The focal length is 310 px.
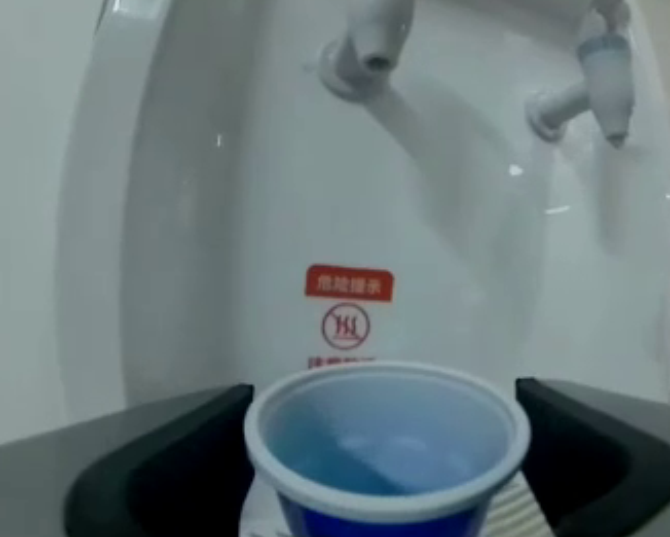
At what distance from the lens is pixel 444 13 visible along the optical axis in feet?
0.407

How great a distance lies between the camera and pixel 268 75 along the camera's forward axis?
0.380 ft

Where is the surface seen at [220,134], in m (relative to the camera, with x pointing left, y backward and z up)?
(0.046, -0.114, 0.052)

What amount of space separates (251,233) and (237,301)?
0.027m

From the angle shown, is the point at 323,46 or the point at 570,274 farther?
the point at 570,274

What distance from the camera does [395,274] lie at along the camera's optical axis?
0.420 ft

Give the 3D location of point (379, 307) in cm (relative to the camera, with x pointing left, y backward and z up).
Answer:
(-1.8, -12.8, -1.6)

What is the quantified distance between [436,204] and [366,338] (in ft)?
0.214

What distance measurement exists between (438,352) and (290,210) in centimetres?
8.9

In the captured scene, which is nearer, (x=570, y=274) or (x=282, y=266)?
(x=282, y=266)

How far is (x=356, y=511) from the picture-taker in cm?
5.5

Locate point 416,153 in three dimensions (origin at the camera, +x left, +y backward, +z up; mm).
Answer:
(-35, -126, 50)

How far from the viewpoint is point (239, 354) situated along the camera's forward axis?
122mm

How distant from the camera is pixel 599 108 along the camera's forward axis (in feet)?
0.305

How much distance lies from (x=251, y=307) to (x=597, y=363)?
0.198m

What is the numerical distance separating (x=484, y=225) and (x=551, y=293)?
0.057 meters

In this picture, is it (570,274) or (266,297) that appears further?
(570,274)

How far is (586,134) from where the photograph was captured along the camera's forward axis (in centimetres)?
14.1

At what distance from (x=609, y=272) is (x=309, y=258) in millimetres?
178

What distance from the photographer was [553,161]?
138 millimetres

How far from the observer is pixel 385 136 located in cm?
12.4
